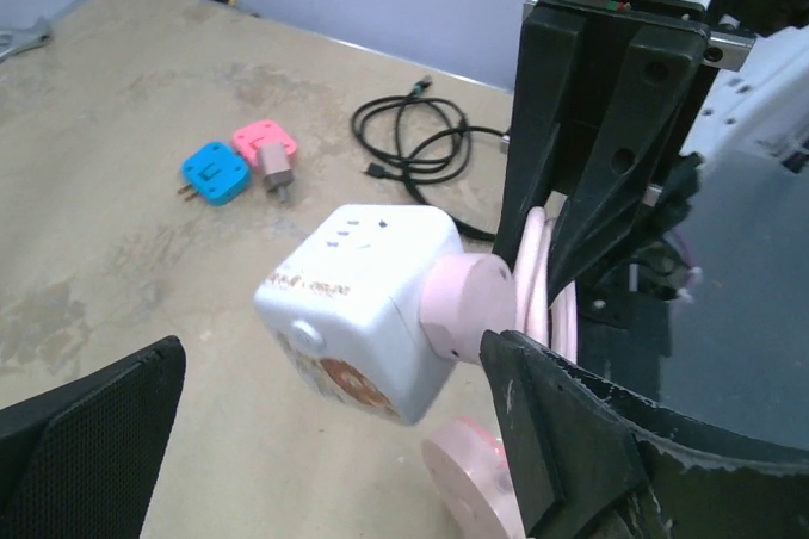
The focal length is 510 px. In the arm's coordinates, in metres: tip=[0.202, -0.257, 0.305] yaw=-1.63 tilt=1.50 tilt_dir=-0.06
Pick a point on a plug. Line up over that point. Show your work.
Plug: at (272, 158)
Spot straight below the gripper: (338, 378)
Offset right in the picture ≈ -0.069 m
Offset up in the picture ≈ 0.330 m
Picture right, in the arm's axes = (cos(yaw), sin(yaw)) = (cos(-1.63), sin(-1.63)) = (-0.059, -0.998)
Picture up, in the arm's axes = (-sin(yaw), cos(yaw)) = (0.998, -0.059)
Move = offset right · picture right + offset up · picture up = -0.069 · (-0.059, -0.998) + 0.330 · (0.998, -0.059) = (0.333, 0.049) m
Target = tip + move = (0.202, -0.257) + (0.333, 0.049) = (0.535, -0.208) m
Distance to move = √(0.333² + 0.049²) = 0.337 m
Already lined up (within 0.02 m)? 0.337 ≥ 0.02, so no
